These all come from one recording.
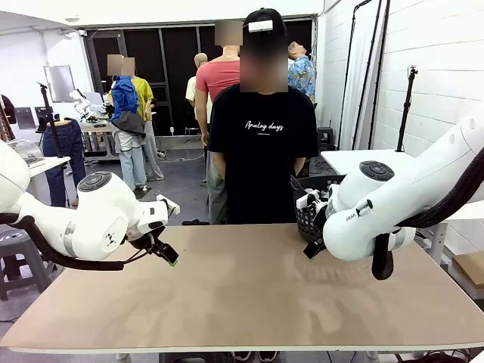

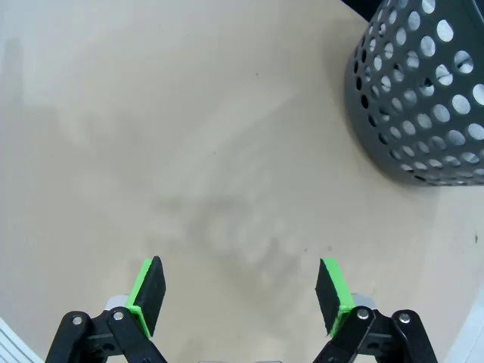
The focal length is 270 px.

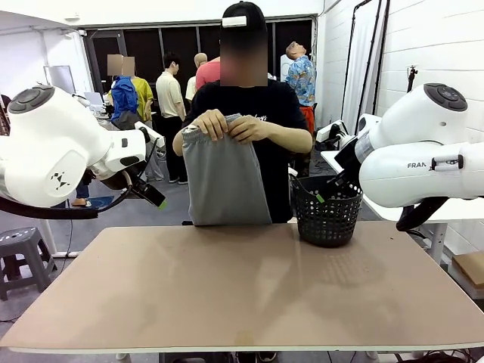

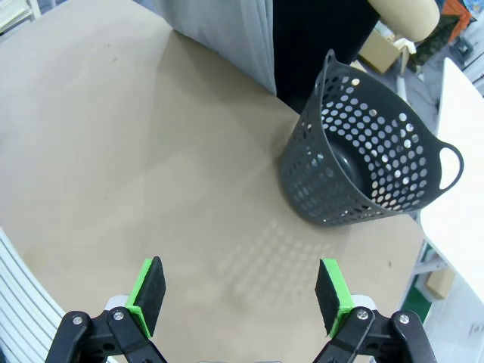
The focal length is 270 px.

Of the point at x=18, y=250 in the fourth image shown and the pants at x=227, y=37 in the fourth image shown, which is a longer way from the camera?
The pants at x=227, y=37 in the fourth image shown.
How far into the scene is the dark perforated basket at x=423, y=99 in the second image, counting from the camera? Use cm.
16.0cm.
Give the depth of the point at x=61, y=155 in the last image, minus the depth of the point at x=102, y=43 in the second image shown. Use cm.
17.8cm.
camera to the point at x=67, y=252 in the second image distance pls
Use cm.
21.4cm.
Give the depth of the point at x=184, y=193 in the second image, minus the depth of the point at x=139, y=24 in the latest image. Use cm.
-33.6cm.
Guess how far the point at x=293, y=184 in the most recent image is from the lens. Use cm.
44.3cm.
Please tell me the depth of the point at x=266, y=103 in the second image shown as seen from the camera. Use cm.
26.5cm.
